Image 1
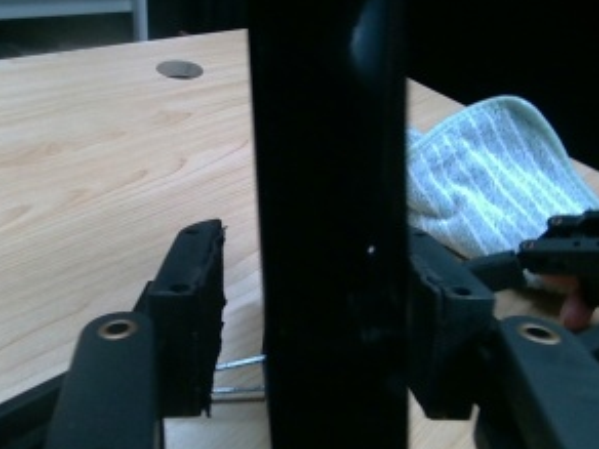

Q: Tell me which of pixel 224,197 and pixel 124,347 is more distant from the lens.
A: pixel 224,197
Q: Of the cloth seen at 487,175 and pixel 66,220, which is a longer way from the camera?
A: the cloth seen at 487,175
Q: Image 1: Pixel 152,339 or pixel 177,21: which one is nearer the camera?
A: pixel 152,339
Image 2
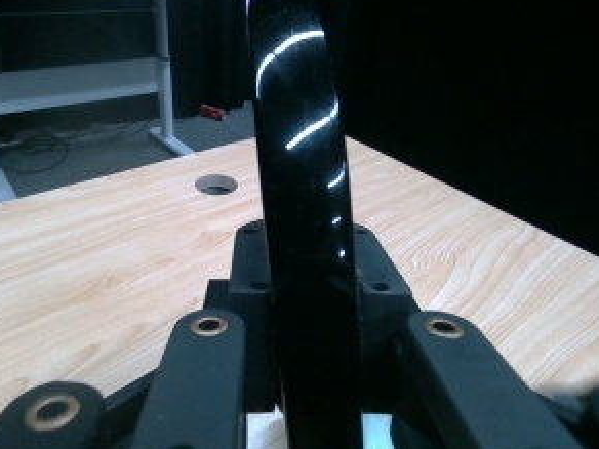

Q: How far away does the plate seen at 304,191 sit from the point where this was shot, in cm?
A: about 6.9 cm
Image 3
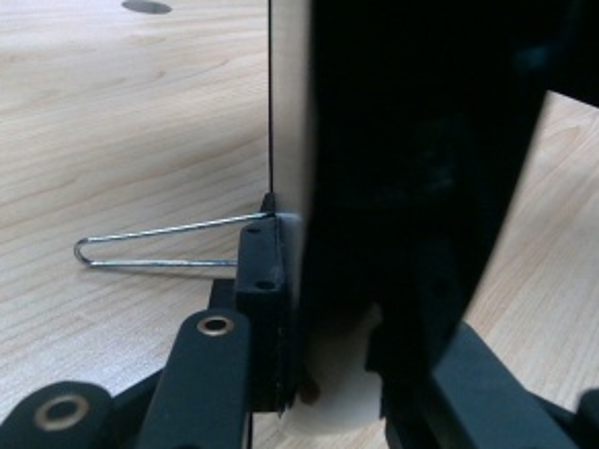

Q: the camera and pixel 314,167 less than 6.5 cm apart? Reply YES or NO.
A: YES
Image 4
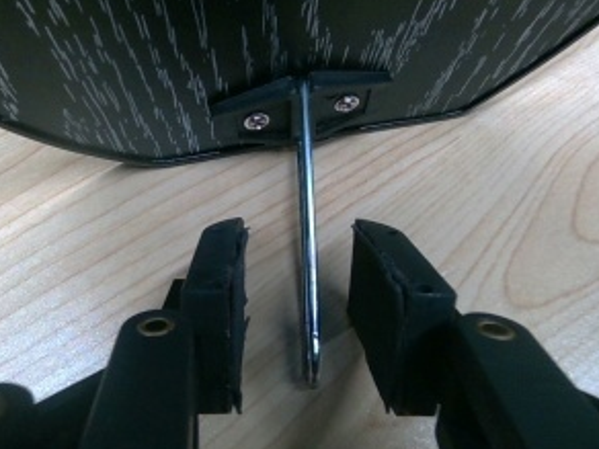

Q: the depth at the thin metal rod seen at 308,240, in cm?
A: about 10.9 cm
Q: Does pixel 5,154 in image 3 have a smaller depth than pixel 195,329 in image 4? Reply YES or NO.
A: NO
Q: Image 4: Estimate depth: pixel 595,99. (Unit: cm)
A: about 15.3 cm
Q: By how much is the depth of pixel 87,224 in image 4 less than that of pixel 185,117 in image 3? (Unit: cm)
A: 15.0 cm
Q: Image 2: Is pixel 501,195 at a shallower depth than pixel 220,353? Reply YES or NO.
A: NO
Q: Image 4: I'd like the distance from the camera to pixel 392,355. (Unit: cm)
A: about 7.4 cm
